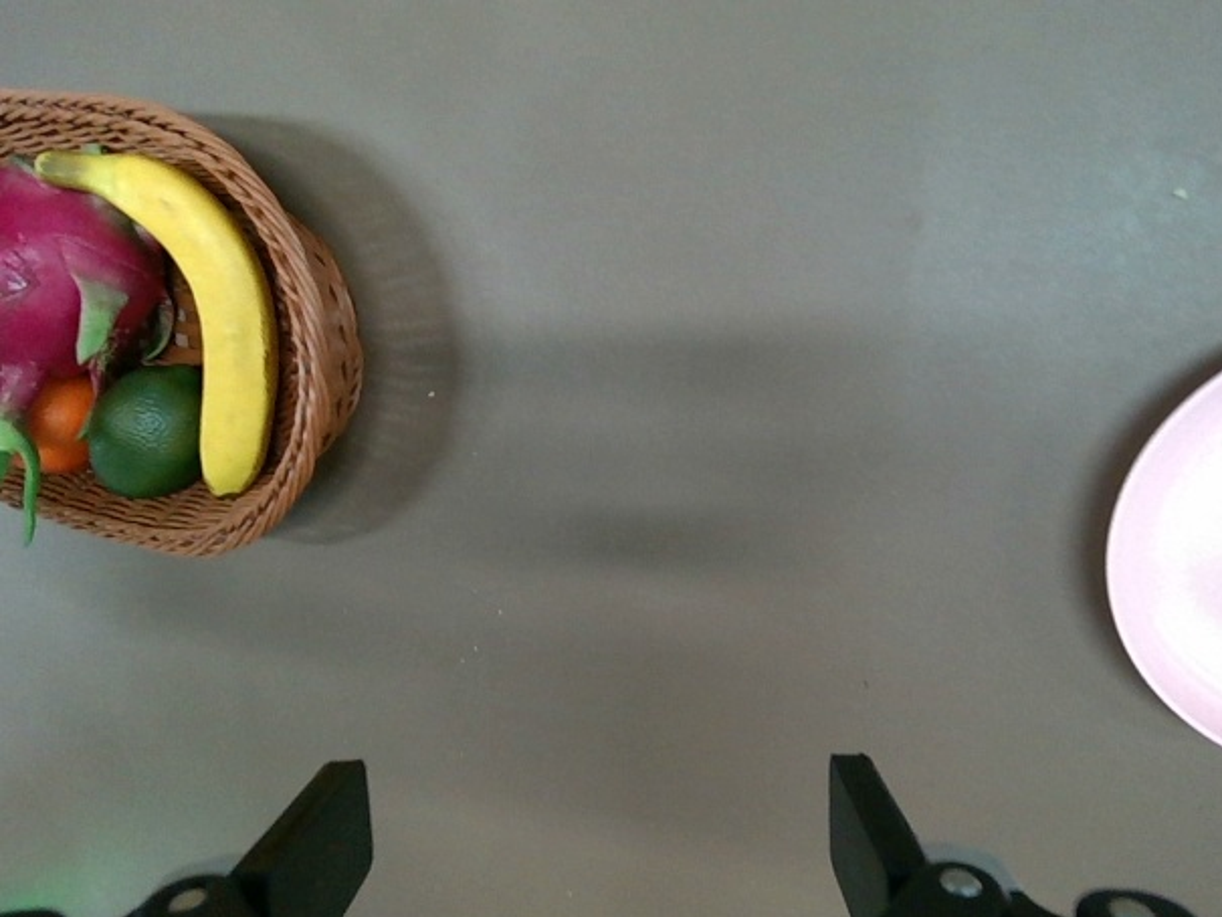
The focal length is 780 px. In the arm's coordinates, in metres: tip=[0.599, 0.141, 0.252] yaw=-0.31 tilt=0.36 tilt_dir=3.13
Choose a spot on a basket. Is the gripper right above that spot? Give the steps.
Basket: at (320, 354)
Where the gripper would land: (792, 501)
Error right in the picture ≈ -0.225 m
Error up in the picture ≈ 0.076 m
Picture right, in the arm's axes = (cos(yaw), sin(yaw)) = (cos(-0.31), sin(-0.31)) = (0.952, -0.305)
Picture up, in the arm's axes = (-sin(yaw), cos(yaw)) = (0.305, 0.952)
Move = error right * picture right + error up * picture up = -0.225 * (0.952, -0.305) + 0.076 * (0.305, 0.952) = (-0.191, 0.141) m
New position = tip + move = (0.599, 0.141) + (-0.191, 0.141) = (0.408, 0.282) m
Distance to move = sqrt((-0.191)^2 + 0.141^2) = 0.237 m
Lined up (within 0.02 m)? 0.237 >= 0.02, so no
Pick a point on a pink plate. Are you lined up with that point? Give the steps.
Pink plate: at (1200, 534)
Where the gripper would land: (792, 501)
Error right in the picture ≈ 0.177 m
Error up in the picture ≈ 0.000 m
Picture right, in the arm's axes = (cos(yaw), sin(yaw)) = (cos(-0.31), sin(-0.31)) = (0.952, -0.305)
Picture up, in the arm's axes = (-sin(yaw), cos(yaw)) = (0.305, 0.952)
Move = error right * picture right + error up * picture up = 0.177 * (0.952, -0.305) + 0.000 * (0.305, 0.952) = (0.169, -0.054) m
New position = tip + move = (0.599, 0.141) + (0.169, -0.054) = (0.768, 0.087) m
Distance to move = sqrt(0.169^2 + (-0.054)^2) = 0.177 m
Lined up (within 0.02 m)? 0.177 >= 0.02, so no
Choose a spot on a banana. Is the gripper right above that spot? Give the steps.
Banana: at (150, 190)
Where the gripper would land: (792, 501)
Error right in the picture ≈ -0.312 m
Error up in the picture ≈ 0.157 m
Picture right, in the arm's axes = (cos(yaw), sin(yaw)) = (cos(-0.31), sin(-0.31)) = (0.952, -0.305)
Picture up, in the arm's axes = (-sin(yaw), cos(yaw)) = (0.305, 0.952)
Move = error right * picture right + error up * picture up = -0.312 * (0.952, -0.305) + 0.157 * (0.305, 0.952) = (-0.249, 0.245) m
New position = tip + move = (0.599, 0.141) + (-0.249, 0.245) = (0.350, 0.386) m
Distance to move = sqrt((-0.249)^2 + 0.245^2) = 0.349 m
Lined up (within 0.02 m)? 0.349 >= 0.02, so no
